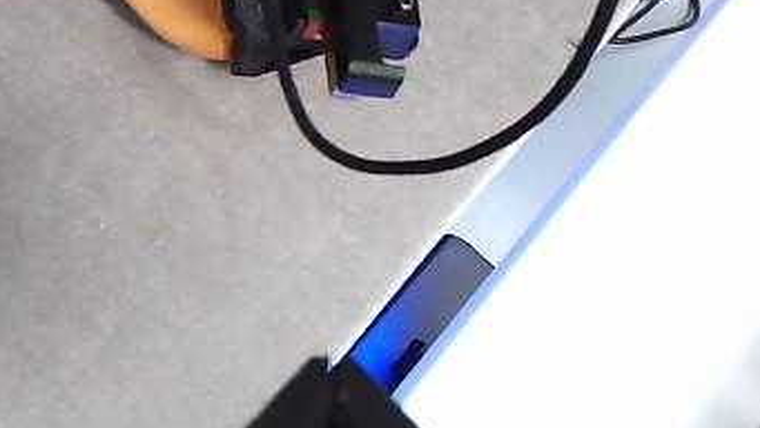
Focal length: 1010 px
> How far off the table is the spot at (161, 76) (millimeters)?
Measured up from the table, the spot at (161, 76) is at 0 mm.
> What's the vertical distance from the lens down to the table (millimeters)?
The lens's height over the table is 362 mm.
